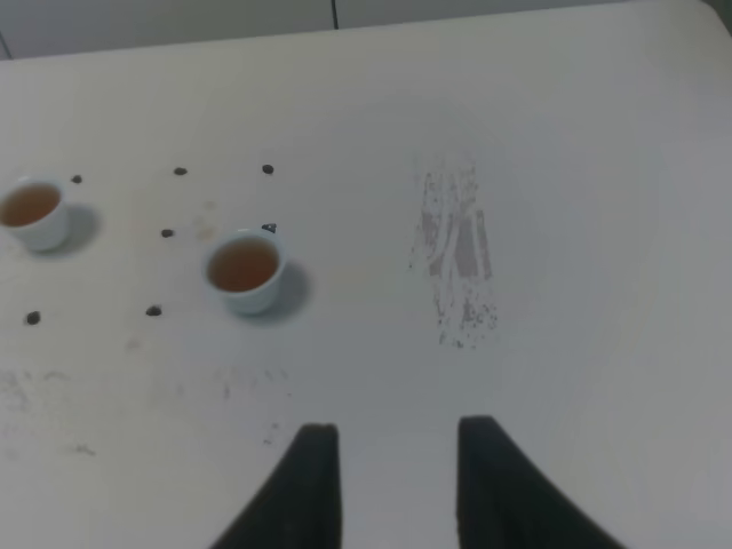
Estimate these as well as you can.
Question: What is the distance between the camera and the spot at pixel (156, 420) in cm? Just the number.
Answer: 41.9

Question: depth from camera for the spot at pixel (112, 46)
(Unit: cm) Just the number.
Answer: 73.9

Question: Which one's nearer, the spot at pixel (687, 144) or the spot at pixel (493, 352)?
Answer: spot at pixel (493, 352)

